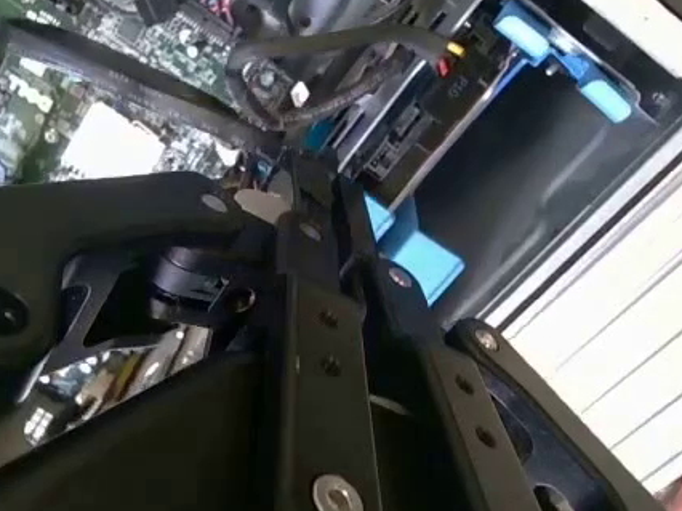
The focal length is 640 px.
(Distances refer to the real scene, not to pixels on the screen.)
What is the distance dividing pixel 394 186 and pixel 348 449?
5.83 inches

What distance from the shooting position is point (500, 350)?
116 millimetres

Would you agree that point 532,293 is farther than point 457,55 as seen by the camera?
Yes

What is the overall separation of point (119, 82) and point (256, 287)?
7.4 centimetres

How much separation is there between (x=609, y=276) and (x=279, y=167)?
1.021 feet

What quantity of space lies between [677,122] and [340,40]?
0.102 meters

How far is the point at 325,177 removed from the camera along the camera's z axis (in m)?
0.148

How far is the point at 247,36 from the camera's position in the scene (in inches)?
12.49

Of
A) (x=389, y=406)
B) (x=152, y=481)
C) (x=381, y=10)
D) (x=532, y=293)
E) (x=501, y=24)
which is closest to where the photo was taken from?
(x=152, y=481)

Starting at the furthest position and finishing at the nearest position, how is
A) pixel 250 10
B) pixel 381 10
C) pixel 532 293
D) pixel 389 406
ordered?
pixel 250 10 > pixel 381 10 > pixel 532 293 > pixel 389 406

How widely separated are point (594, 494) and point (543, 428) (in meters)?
0.012

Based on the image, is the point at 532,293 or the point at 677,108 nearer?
the point at 677,108

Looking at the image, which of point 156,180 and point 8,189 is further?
point 156,180

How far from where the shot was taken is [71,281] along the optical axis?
0.084 m

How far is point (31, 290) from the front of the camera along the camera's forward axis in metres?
0.071

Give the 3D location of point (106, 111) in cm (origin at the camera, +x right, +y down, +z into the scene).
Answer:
(-12.6, -7.7, 32.9)

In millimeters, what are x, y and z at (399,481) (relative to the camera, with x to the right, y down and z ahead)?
(7, 28, 80)

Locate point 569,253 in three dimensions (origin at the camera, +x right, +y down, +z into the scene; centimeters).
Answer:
(7.1, -0.1, 20.4)

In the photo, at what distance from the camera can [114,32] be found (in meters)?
0.315

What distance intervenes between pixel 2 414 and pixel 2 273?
0.051ft

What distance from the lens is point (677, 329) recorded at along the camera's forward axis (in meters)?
0.416

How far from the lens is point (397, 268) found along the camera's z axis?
0.130 meters

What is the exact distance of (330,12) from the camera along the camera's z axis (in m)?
0.320
